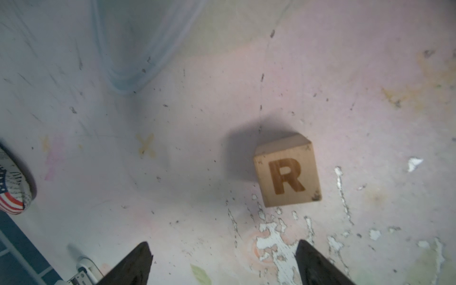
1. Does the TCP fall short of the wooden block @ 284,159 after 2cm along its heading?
no
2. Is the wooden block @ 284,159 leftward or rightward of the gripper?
right
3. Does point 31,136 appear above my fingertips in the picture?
yes
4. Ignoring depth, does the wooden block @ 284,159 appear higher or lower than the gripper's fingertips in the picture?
higher
